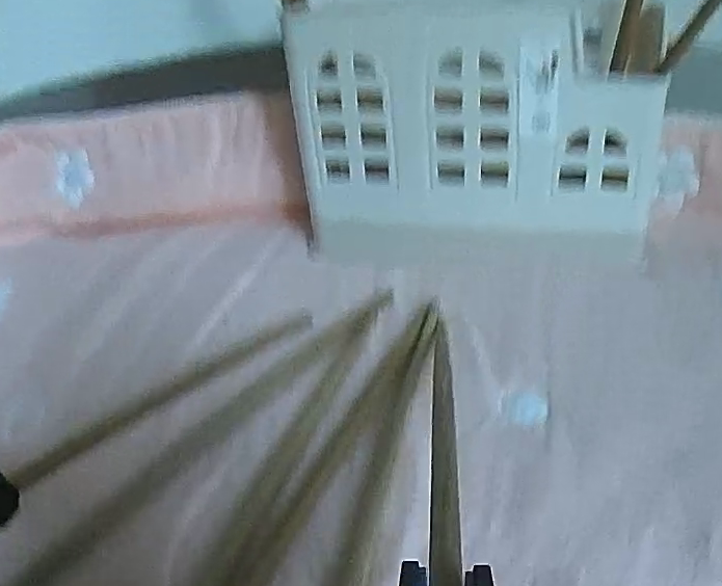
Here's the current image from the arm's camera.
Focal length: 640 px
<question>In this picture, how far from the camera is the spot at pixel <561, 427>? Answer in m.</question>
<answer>Its depth is about 0.231 m.</answer>
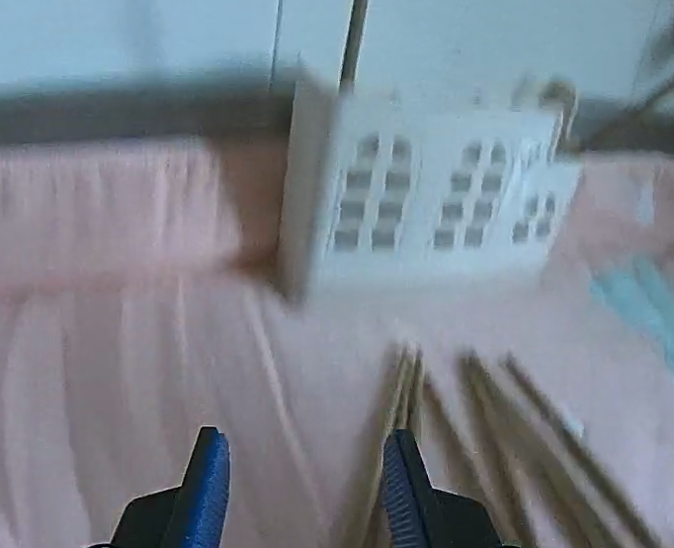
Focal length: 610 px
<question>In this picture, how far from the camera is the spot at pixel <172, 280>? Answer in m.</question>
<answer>Its depth is about 0.369 m.</answer>
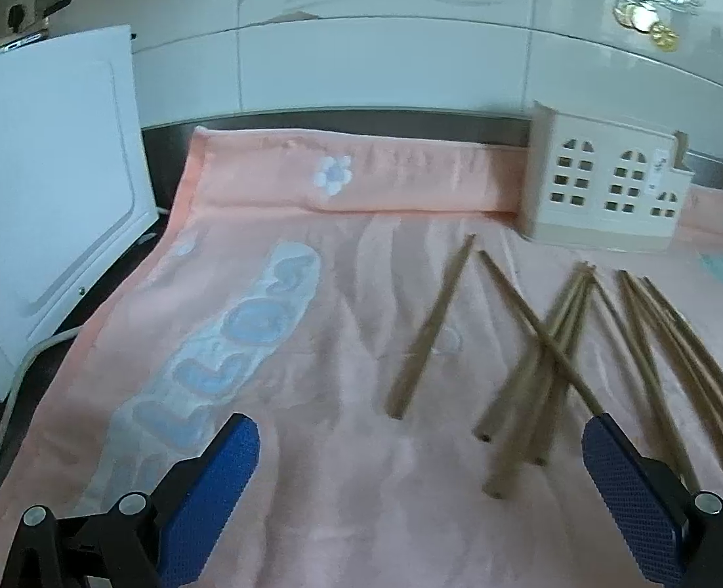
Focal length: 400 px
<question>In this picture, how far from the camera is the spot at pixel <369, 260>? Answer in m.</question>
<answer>Its depth is about 0.366 m.</answer>
